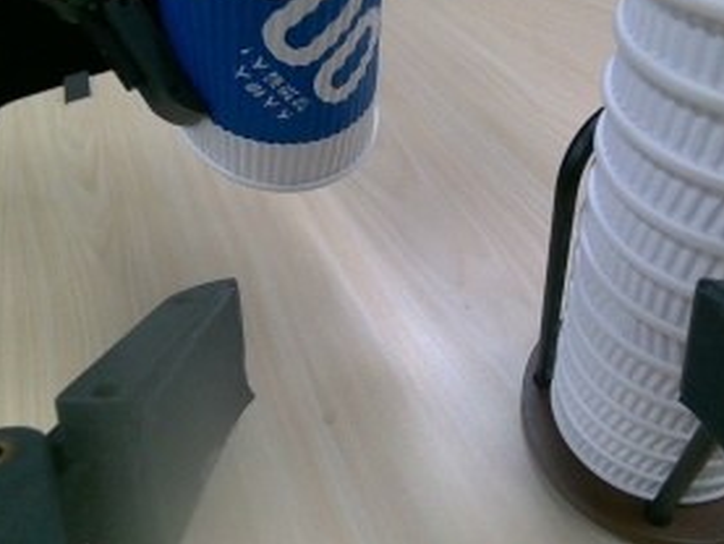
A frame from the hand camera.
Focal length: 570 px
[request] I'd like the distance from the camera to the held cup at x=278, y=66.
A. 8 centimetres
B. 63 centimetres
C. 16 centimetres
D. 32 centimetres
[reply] C
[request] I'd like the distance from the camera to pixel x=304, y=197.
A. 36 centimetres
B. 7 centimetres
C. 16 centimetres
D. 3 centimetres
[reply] A
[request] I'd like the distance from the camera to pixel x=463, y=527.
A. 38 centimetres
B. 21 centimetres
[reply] B
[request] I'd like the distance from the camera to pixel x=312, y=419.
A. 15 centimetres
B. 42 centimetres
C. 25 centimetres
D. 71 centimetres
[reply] C
